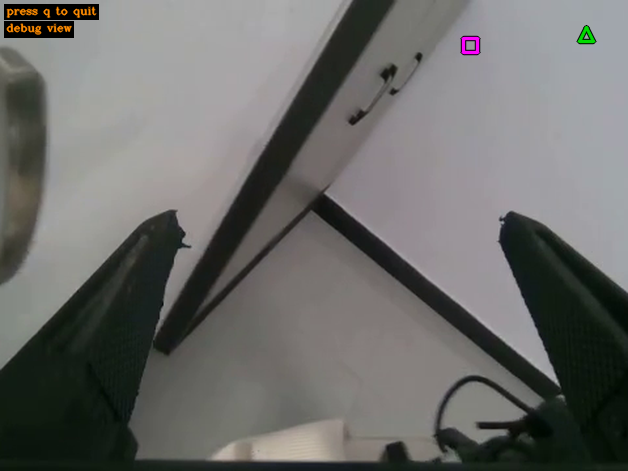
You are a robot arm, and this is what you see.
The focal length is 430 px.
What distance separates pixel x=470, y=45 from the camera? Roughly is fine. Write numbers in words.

seven hundred sixty-seven millimetres

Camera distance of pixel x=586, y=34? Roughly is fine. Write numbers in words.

six hundred ninety-four millimetres

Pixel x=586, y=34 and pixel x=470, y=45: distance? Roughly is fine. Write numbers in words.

one hundred seventy-eight millimetres

